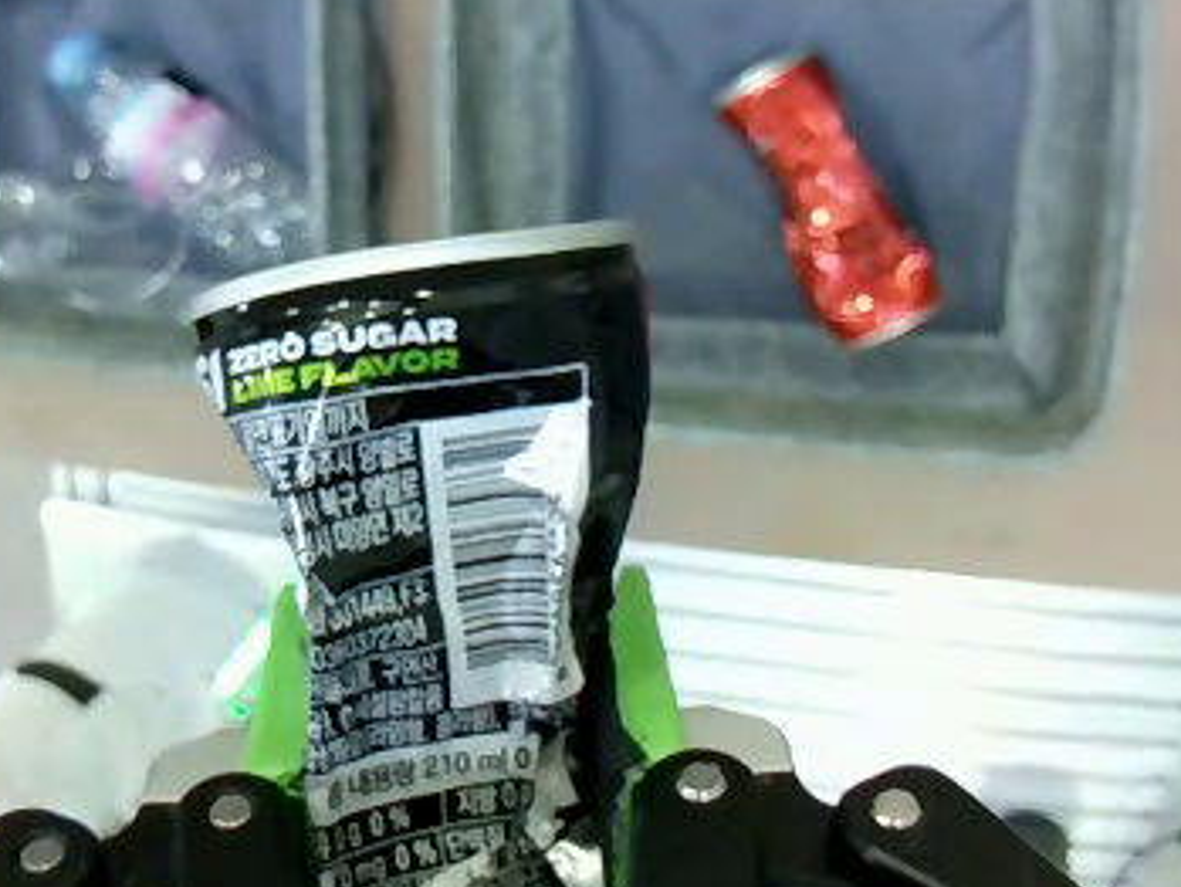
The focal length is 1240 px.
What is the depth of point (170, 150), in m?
0.586
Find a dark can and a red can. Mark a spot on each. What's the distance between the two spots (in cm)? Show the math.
Dark can: at (434, 404), depth ~ 10.7 cm
Red can: at (864, 269), depth ~ 49.9 cm
Difference in the image plane ~ 18.5 cm
Depth difference = 49.9 - 10.7 = 39.2 cm
Straight-line distance = sqrt(difference in the image plane**2 + depth difference**2) = sqrt(18.5**2 + 39.2**2) = 43.3 cm
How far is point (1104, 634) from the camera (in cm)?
68.8
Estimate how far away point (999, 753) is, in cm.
72.8
